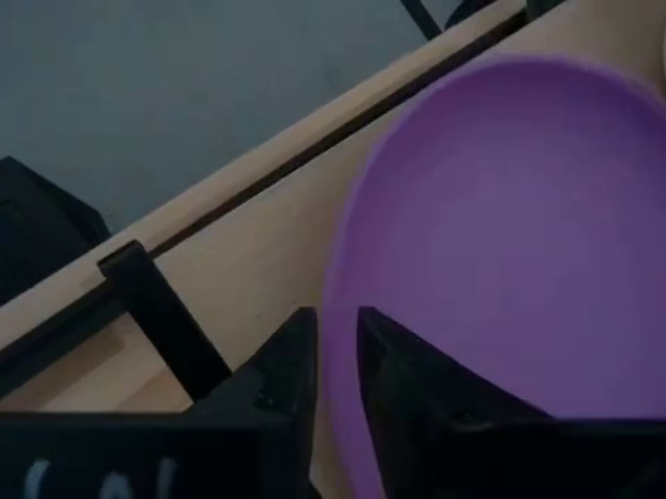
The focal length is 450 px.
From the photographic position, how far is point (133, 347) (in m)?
0.25

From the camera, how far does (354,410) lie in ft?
0.39

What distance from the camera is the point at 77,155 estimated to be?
95.1cm

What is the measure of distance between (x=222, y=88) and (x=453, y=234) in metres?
1.07

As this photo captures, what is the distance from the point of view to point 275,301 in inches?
5.47

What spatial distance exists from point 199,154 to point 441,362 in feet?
3.46

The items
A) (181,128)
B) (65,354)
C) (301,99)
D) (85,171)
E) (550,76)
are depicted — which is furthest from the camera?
(301,99)

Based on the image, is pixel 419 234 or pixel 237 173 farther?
pixel 237 173

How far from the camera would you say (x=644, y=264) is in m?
0.19

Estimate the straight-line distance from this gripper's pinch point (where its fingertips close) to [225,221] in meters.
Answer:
0.06

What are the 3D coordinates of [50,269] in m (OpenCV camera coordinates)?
(-0.328, 0.023, 0.498)

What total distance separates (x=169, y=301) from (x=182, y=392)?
0.18 meters

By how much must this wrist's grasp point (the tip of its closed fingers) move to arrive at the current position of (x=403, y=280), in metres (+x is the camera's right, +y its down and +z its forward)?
(0.020, -0.010, 0.037)

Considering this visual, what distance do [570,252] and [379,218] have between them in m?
0.09

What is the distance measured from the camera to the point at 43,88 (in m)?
0.95

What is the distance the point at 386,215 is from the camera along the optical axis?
0.468 ft

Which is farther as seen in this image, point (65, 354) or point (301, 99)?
point (301, 99)

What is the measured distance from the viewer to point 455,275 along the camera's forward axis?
0.523 ft

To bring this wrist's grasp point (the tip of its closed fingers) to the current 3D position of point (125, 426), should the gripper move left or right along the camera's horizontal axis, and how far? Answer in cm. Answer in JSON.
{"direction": "left", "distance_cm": 1.8}

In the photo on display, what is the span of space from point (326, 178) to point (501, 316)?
0.08 metres

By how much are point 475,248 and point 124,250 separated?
118mm

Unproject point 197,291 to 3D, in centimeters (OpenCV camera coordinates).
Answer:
(-4.0, 1.3, 13.1)

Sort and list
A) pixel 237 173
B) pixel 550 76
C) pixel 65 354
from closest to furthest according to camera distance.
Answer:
pixel 550 76
pixel 65 354
pixel 237 173

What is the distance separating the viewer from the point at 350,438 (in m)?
0.12

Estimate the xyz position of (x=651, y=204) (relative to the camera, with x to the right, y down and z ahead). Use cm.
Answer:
(12.8, -1.8, 18.8)

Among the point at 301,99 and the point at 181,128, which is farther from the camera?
the point at 301,99

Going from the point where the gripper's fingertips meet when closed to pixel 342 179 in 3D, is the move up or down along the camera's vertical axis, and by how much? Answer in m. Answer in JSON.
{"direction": "up", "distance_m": 0.044}
